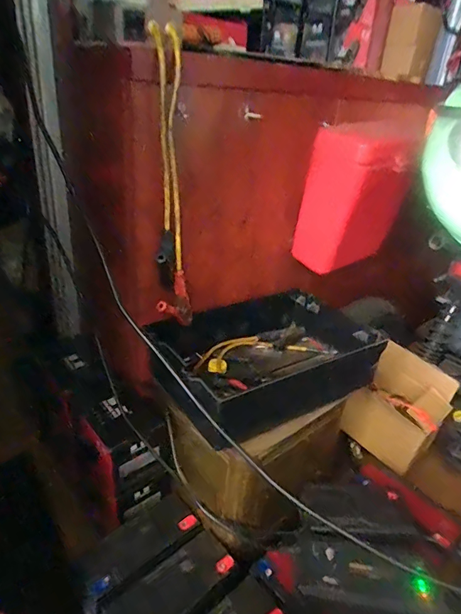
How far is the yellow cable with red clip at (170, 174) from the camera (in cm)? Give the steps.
Edges: (164, 28), (173, 318)
True size: about 39.4 cm
Size in pixels = sqrt((173 - 164)^2 + (318 - 28)^2) = 290 px
Focal length: about 430 px
Depth = focal length * true size / size in pixels = 430 * 39.4 / 290 = 58.4 cm
